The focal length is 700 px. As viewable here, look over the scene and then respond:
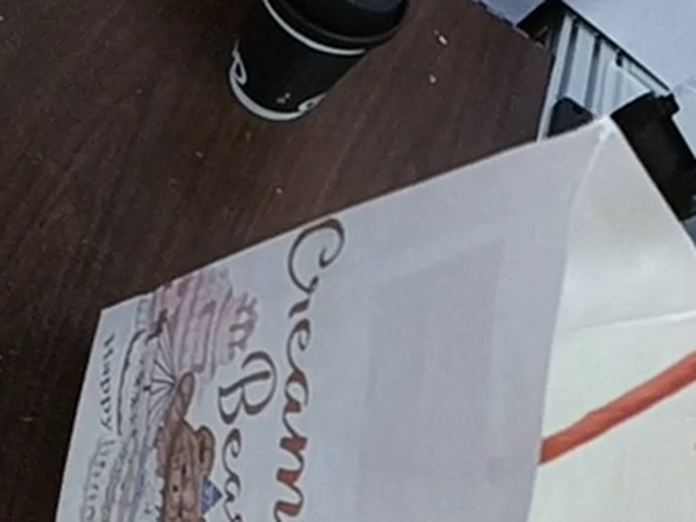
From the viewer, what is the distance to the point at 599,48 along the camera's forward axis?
0.631m

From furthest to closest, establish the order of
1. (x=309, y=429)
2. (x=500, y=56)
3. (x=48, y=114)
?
(x=500, y=56) > (x=48, y=114) > (x=309, y=429)

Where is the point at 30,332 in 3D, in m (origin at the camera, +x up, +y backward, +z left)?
(-0.035, -0.344, 0.170)

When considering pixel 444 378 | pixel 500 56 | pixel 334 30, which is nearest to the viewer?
pixel 444 378

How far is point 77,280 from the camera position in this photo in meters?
0.364

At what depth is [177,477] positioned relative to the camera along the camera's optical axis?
0.627ft

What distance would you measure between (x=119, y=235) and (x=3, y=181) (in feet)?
0.246

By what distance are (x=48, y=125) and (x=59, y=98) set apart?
0.019 m

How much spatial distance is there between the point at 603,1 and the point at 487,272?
58.4cm

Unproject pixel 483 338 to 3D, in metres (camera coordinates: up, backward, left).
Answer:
(-0.013, -0.115, -0.023)

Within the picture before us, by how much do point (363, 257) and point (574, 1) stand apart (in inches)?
22.34

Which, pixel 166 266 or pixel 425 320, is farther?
pixel 166 266

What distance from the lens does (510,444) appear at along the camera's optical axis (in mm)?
102

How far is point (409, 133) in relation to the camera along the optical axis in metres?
0.493

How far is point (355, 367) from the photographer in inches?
5.58

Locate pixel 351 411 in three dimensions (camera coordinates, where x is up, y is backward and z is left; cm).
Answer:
(-3.0, -13.8, 0.0)

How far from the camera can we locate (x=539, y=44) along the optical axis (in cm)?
63.8

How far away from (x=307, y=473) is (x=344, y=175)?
33.1 centimetres

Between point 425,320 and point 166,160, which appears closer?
point 425,320

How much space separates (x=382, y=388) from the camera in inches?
5.24

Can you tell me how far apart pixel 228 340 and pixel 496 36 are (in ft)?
1.523

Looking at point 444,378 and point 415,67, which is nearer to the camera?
point 444,378

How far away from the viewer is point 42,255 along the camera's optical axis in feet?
1.181
